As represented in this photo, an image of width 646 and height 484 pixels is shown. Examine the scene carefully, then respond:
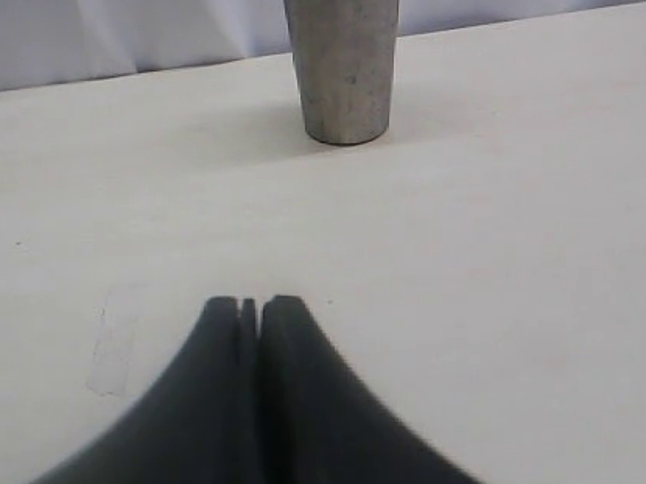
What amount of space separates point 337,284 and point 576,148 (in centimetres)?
20.3

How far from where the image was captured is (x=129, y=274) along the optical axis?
438mm

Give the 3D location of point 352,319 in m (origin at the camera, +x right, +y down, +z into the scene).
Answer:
(0.015, 0.039, 0.397)

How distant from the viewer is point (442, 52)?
2.158 ft

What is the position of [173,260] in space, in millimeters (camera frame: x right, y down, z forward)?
(-88, 11, 446)

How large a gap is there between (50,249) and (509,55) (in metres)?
0.402

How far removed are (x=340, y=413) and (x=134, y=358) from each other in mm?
318

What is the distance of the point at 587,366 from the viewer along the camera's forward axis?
365 mm

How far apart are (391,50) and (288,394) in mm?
453

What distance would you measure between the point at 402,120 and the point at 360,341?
230 mm

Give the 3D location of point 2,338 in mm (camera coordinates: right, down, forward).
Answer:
(-170, 51, 401)

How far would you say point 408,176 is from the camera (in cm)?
50.2

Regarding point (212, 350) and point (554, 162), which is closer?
point (212, 350)

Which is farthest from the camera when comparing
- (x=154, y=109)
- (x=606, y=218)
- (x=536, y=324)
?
(x=154, y=109)

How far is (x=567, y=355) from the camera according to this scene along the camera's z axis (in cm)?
37.1

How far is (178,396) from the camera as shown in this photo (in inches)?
3.31

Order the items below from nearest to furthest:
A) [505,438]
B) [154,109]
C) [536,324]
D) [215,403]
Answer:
1. [215,403]
2. [505,438]
3. [536,324]
4. [154,109]

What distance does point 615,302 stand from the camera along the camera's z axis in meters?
0.397

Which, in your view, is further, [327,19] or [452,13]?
[452,13]

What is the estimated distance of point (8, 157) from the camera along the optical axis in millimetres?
560

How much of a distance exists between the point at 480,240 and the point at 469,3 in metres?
0.328

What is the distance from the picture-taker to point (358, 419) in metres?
0.082

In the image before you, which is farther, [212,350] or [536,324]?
[536,324]
